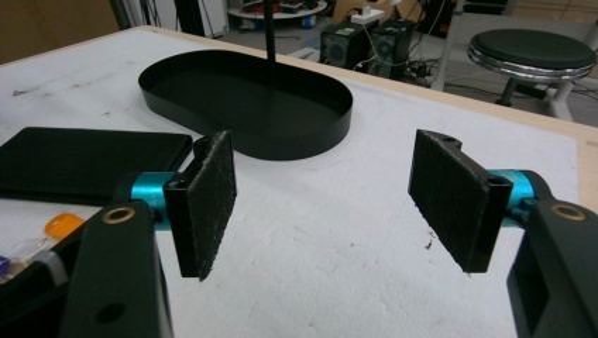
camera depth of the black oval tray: 38.5cm
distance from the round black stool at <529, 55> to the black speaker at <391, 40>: 87.2cm
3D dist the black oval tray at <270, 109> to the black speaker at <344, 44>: 132.2cm
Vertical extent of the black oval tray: 3.0cm
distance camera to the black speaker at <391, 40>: 159.5cm
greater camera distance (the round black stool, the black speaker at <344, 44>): the black speaker
